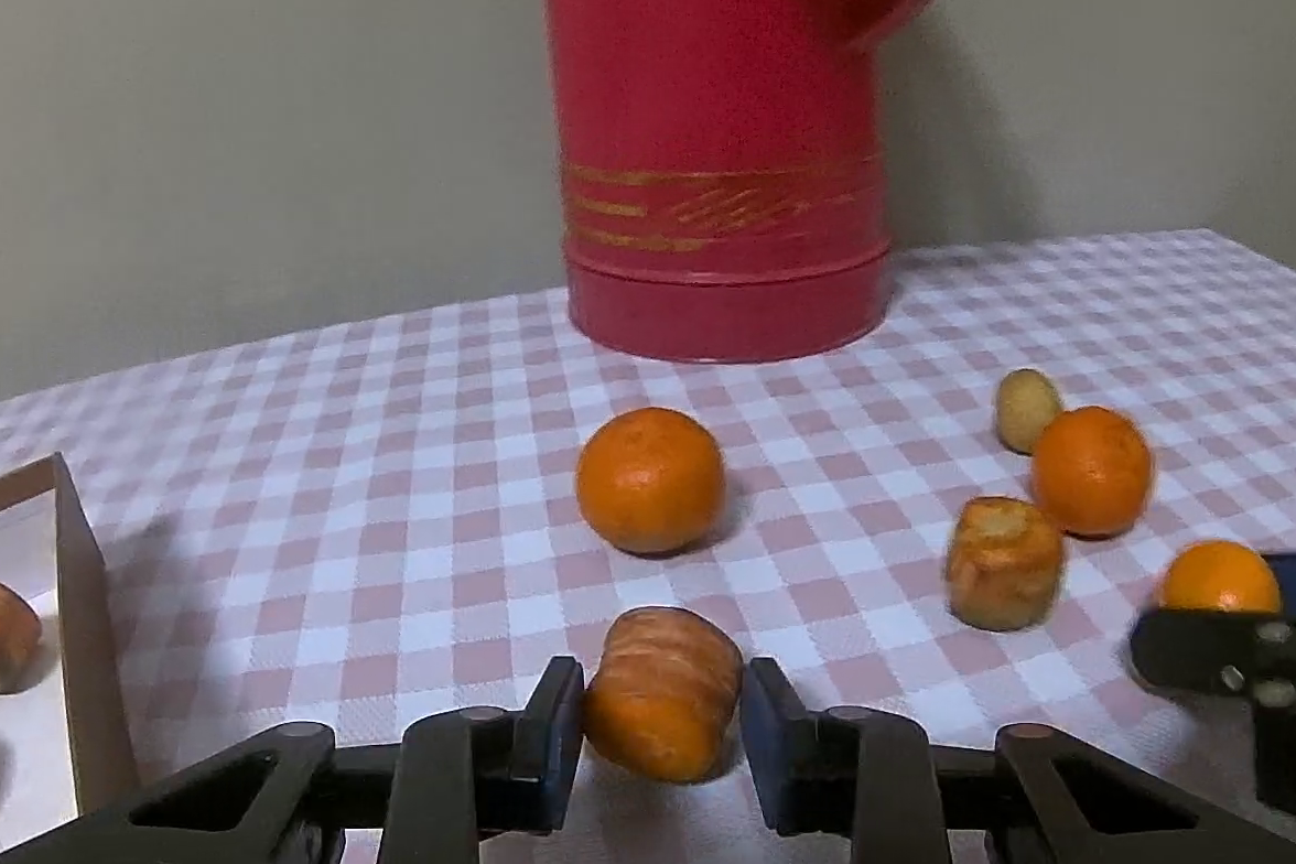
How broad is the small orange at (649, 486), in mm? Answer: 40 mm
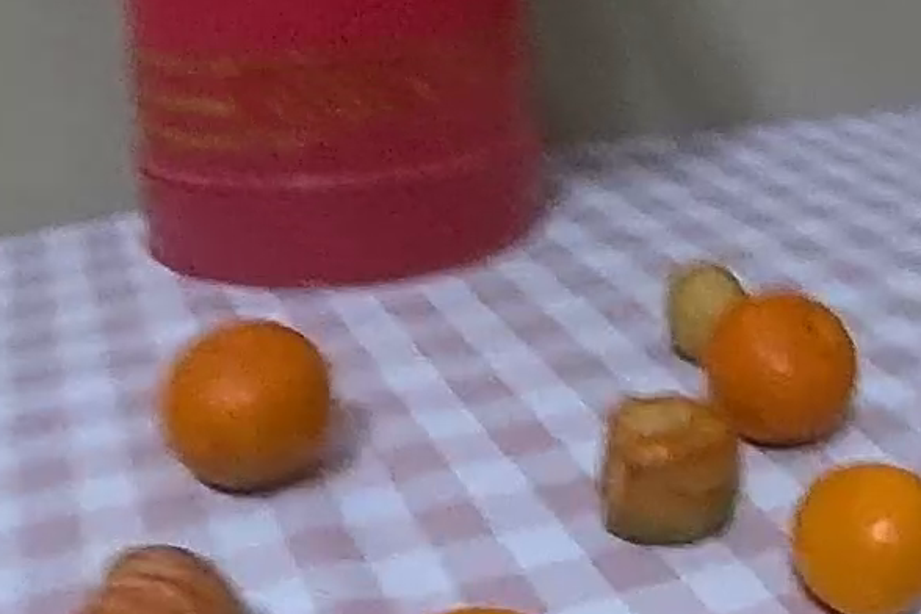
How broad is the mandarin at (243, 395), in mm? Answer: 39 mm
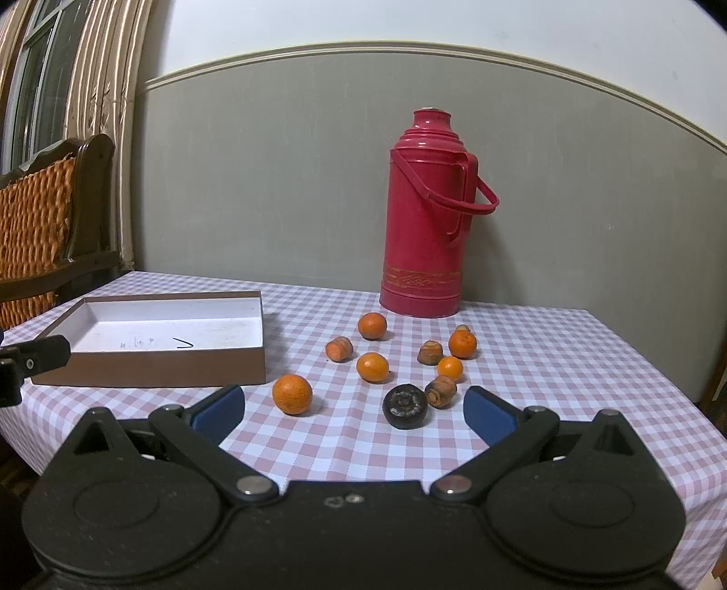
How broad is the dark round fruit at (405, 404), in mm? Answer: 41 mm
